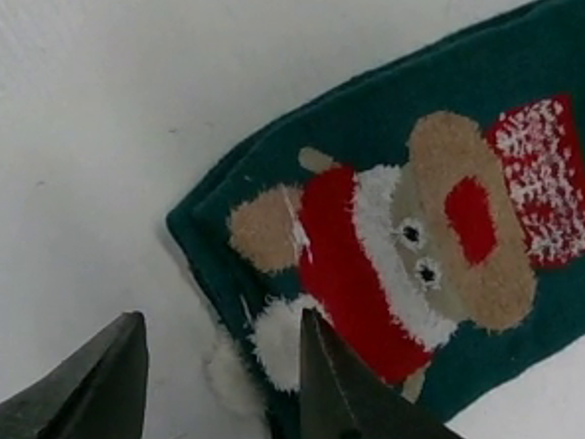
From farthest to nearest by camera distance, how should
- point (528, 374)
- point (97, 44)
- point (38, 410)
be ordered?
point (528, 374)
point (97, 44)
point (38, 410)

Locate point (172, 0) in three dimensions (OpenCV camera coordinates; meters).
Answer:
(-0.025, -0.046, 0.162)

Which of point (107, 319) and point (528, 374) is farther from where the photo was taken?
point (528, 374)

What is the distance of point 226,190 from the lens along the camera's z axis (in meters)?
0.156

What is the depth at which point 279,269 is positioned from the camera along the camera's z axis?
159 millimetres

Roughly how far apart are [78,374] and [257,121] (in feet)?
0.267

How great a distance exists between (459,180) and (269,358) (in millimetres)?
61

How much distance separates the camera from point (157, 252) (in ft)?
0.562

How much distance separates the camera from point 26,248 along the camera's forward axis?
0.162 m

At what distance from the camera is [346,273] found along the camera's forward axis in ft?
0.568

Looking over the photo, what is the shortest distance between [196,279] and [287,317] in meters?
0.023

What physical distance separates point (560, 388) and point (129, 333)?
13.2cm

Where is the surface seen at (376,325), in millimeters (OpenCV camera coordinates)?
(19, 24, 177)

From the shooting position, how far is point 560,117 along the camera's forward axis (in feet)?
0.608

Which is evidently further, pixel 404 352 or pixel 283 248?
pixel 404 352

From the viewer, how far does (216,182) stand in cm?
16.0

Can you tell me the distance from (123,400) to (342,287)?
6.4 cm

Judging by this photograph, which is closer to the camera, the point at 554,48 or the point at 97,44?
the point at 97,44

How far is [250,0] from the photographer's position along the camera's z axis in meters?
0.168

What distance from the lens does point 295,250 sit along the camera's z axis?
163 millimetres

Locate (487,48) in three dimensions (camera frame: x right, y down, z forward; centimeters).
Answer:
(4.3, -3.8, 17.6)

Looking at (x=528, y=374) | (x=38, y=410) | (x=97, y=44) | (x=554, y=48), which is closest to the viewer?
(x=38, y=410)

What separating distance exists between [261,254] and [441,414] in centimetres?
6.7
